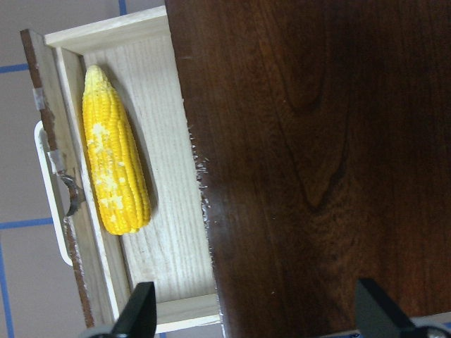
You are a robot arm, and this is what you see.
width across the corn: 4.8 cm
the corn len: 17.7 cm
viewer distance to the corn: 33.0 cm
